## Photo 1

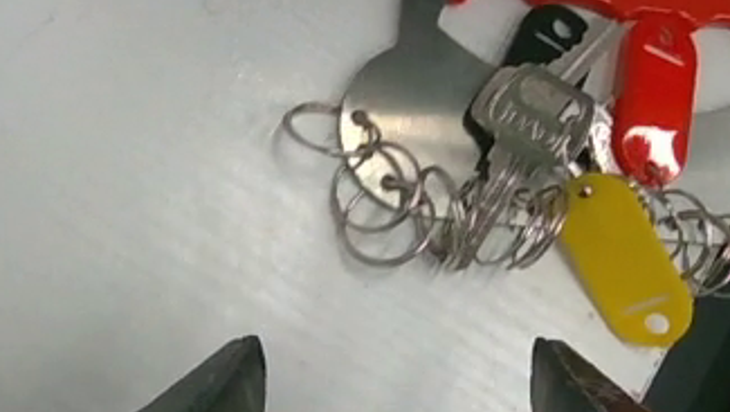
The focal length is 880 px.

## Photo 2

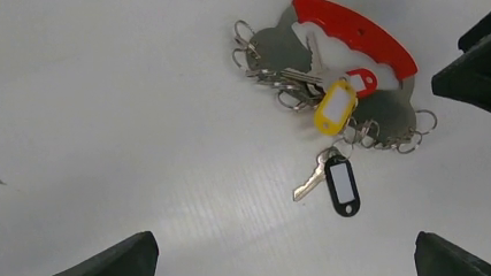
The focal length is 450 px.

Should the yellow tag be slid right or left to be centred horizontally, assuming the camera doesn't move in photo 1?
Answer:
left
